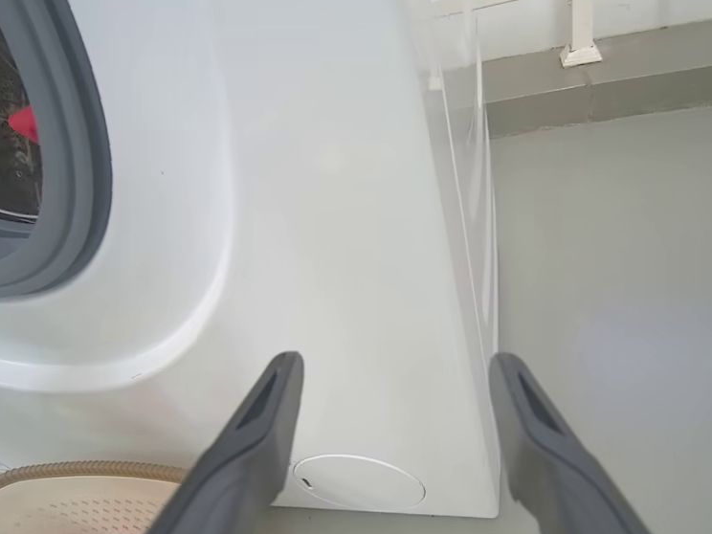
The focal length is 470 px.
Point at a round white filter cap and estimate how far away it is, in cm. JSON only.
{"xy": [357, 483], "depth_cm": 36.1}
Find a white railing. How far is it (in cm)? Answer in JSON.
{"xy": [582, 5], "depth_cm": 75.2}
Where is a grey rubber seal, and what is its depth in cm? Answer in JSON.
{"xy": [80, 138], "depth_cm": 19.8}
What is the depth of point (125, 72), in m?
0.177
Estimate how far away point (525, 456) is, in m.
0.082
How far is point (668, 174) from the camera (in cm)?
65.2
